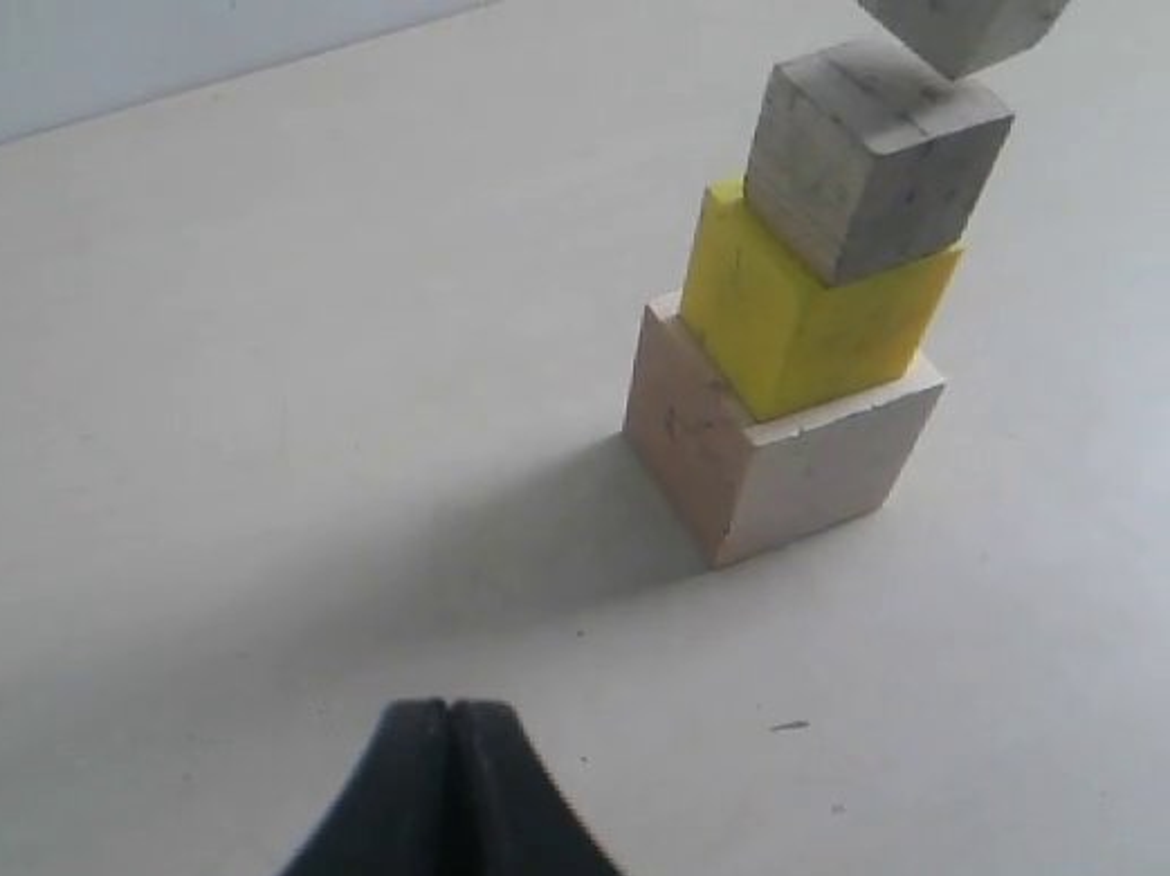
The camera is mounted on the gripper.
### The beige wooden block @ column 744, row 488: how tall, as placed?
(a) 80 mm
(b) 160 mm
(a) 80 mm

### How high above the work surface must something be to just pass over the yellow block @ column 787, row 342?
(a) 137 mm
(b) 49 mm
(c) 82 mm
(a) 137 mm

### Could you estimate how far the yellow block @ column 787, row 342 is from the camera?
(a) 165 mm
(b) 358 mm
(b) 358 mm

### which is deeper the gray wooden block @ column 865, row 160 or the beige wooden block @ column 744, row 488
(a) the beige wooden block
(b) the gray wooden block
(a) the beige wooden block

